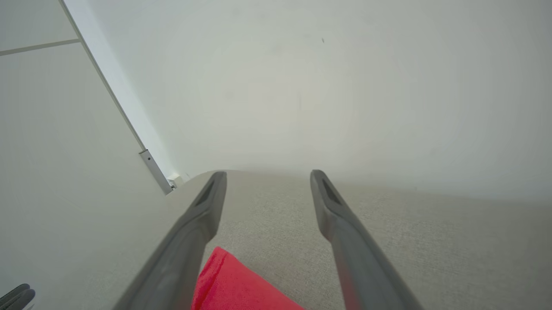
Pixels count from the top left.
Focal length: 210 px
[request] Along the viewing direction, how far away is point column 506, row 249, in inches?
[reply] roughly 8 inches
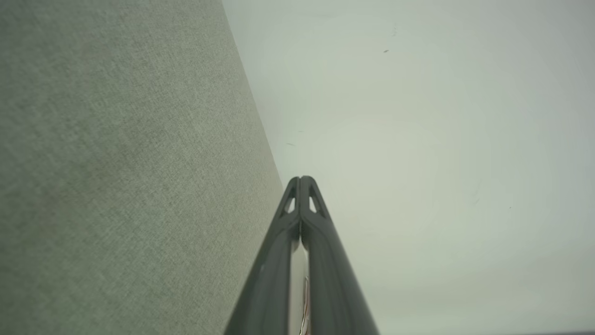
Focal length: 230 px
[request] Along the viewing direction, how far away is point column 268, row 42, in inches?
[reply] roughly 17 inches
